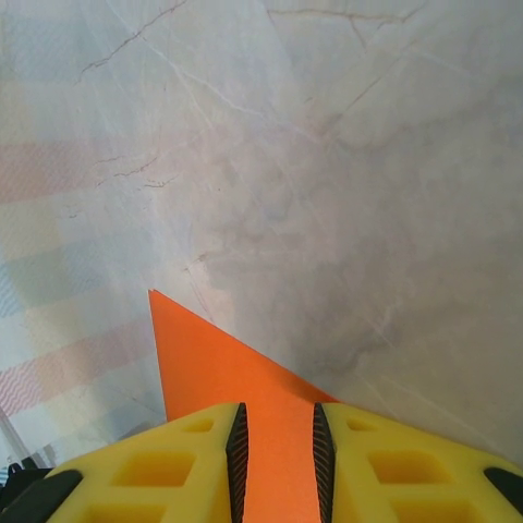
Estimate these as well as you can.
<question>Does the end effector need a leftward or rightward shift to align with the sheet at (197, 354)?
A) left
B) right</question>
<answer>A</answer>
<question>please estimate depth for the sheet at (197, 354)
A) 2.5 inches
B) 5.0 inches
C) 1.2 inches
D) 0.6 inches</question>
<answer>B</answer>
